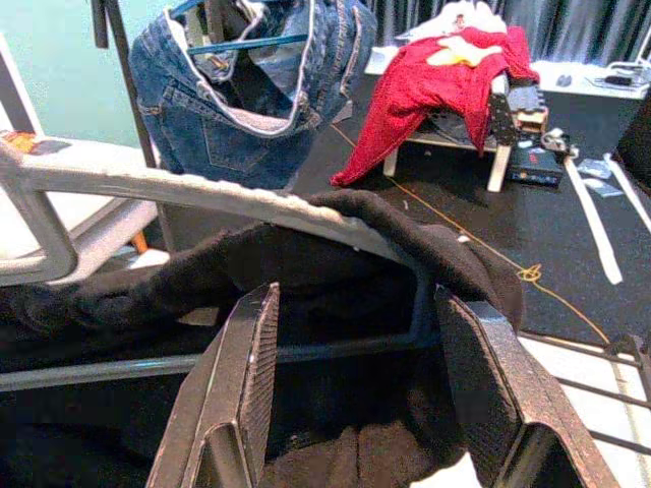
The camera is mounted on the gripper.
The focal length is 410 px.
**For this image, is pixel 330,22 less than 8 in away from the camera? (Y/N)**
N

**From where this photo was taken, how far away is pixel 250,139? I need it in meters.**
0.519 m

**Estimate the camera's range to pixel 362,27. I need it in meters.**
0.568 m

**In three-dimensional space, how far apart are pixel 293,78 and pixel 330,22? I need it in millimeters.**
82 mm

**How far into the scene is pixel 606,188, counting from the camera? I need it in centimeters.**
154.4 cm

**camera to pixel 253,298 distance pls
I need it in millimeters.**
96 mm

